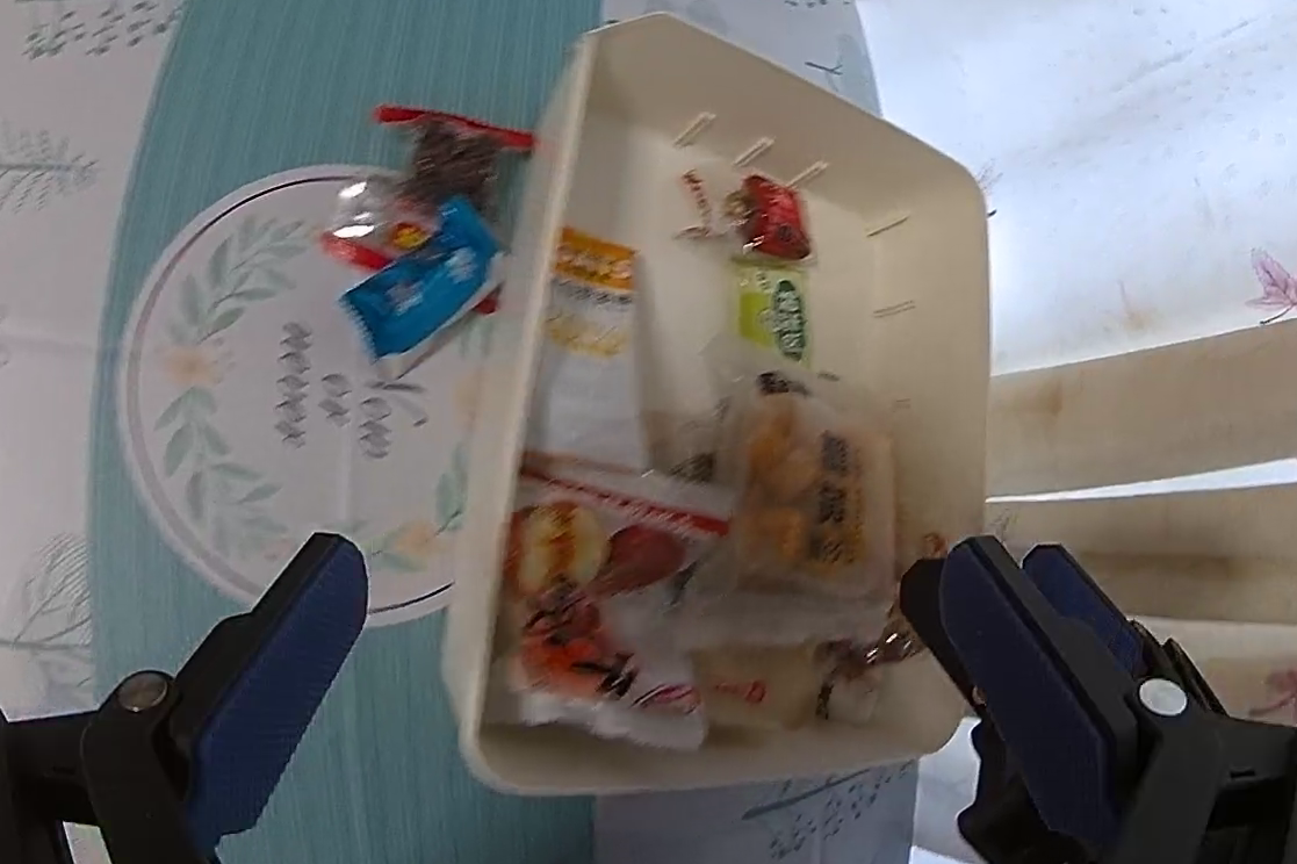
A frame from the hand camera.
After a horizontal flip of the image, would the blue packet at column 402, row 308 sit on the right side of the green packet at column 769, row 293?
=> yes
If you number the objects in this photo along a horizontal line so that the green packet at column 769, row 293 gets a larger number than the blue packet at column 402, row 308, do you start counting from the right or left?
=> left
